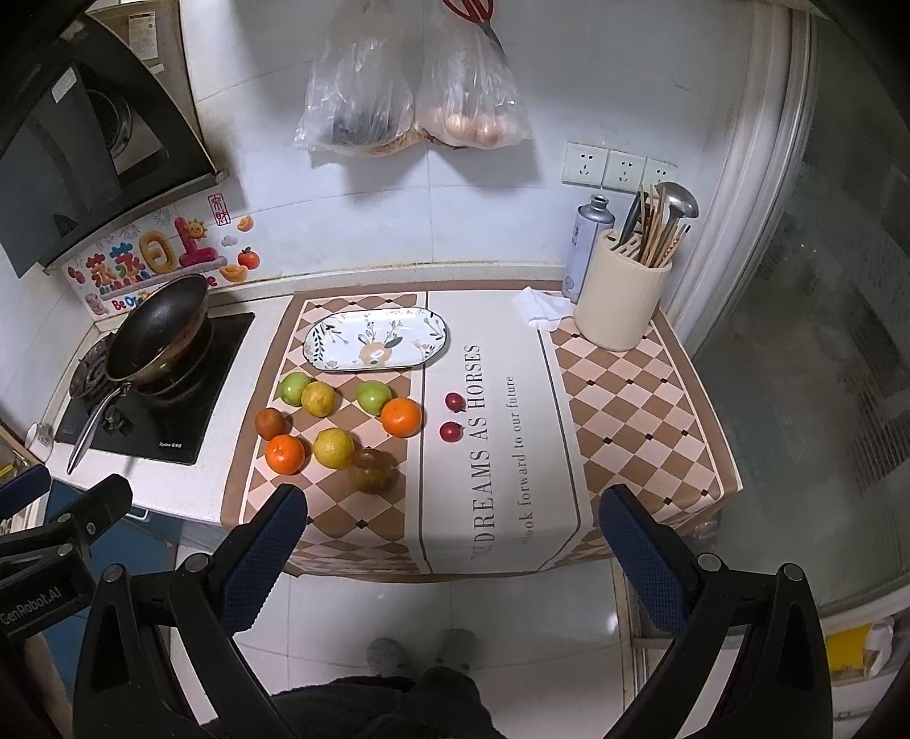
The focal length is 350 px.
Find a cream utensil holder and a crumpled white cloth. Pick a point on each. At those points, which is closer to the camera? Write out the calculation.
Cream utensil holder: pixel (620, 296), depth ≈ 54.8 cm
Crumpled white cloth: pixel (541, 307), depth ≈ 69.9 cm
Depths: 54.8 < 69.9
Closer: cream utensil holder
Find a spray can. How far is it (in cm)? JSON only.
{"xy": [589, 245], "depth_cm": 61.0}
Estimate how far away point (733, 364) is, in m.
0.61
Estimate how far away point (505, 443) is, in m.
0.53
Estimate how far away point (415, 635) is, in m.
0.94
